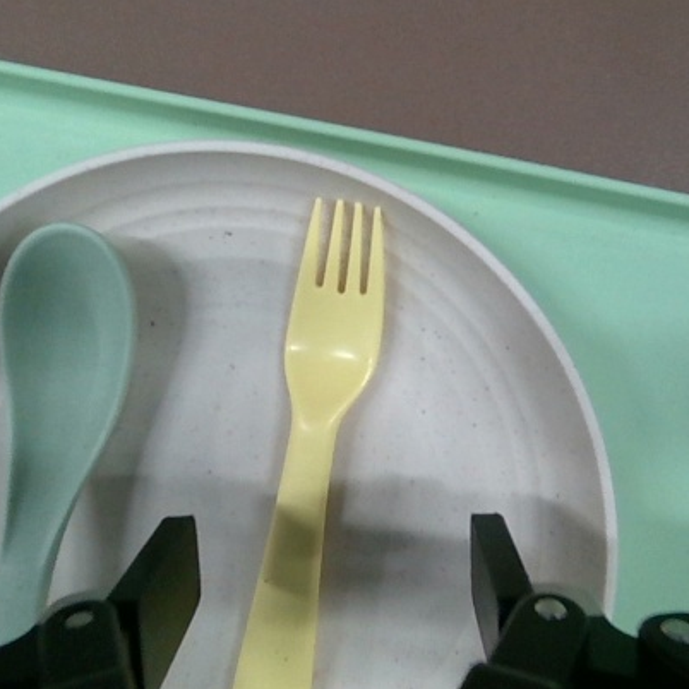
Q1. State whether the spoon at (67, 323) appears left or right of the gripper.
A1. The spoon at (67, 323)? left.

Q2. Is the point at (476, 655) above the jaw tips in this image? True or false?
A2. False.

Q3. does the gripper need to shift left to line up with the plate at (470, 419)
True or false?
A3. False

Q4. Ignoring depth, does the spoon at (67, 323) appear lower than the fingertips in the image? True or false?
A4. False.

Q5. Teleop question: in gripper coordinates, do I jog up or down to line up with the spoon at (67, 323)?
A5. To aim directly at the spoon at (67, 323), the end effector must shift, in its own frame, up.

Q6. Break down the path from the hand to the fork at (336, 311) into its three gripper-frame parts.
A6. I'd say 0.0 centimeters right, 5.6 centimeters up and 1.7 centimeters forward.

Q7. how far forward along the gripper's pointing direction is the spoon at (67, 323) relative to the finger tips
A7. Looks like 2.0 centimeters.

